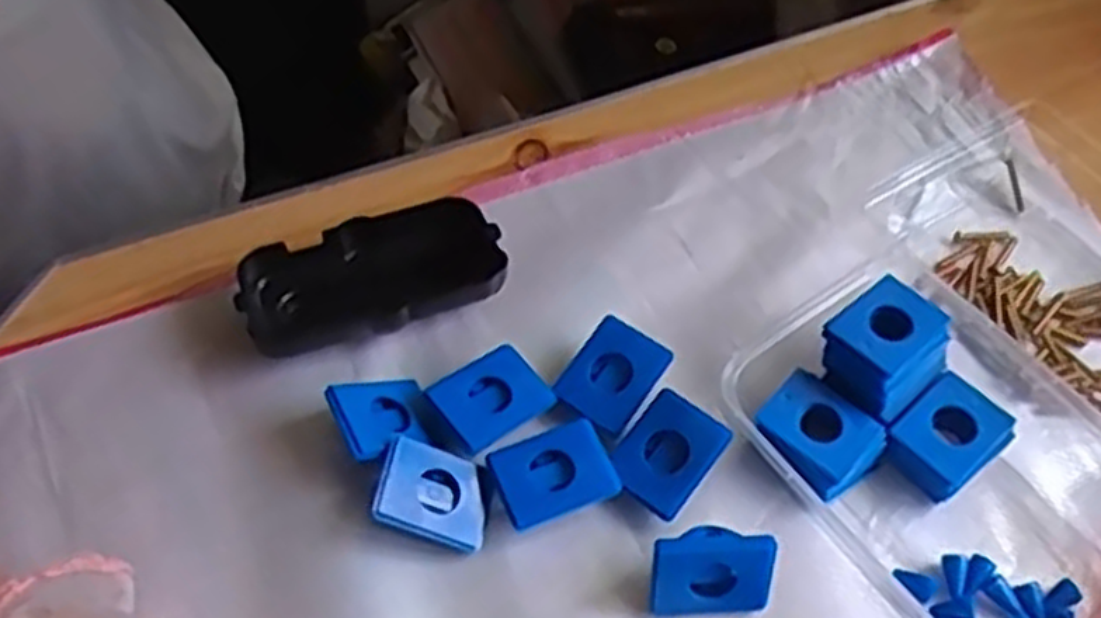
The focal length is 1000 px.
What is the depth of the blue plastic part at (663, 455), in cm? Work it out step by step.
Opposite edges: (698, 408), (633, 497)
Real size ~ 4.4 cm
Size in the image = sqrt((698 - 633)**2 + (497 - 408)**2) = 110 px
Depth = focal length * real size / size in the image = 1000 * 4.4 / 110 = 40.0 cm
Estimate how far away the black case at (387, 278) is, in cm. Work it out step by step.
Opposite edges: (236, 309), (499, 229)
Real size ~ 11.9 cm
Size in the image = sqrt((499 - 236)**2 + (309 - 229)**2) = 275 px
Depth = focal length * real size / size in the image = 1000 * 11.9 / 275 = 43.3 cm
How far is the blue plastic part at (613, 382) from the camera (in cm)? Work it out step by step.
Opposite edges: (641, 332), (581, 415)
Real size ~ 4.2 cm
Size in the image = sqrt((641 - 581)**2 + (415 - 332)**2) = 102 px
Depth = focal length * real size / size in the image = 1000 * 4.2 / 102 = 41.2 cm
